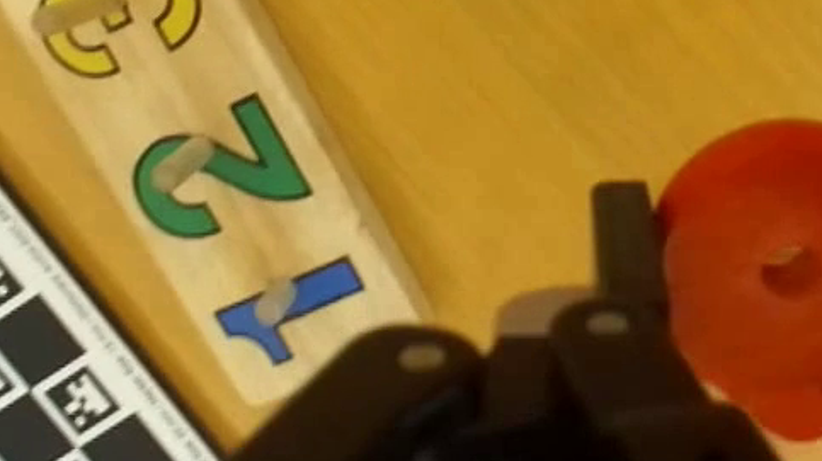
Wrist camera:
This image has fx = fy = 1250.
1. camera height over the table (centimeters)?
The camera is at 28.1 cm.
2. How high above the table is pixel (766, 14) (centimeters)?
It's 0.0 cm up.
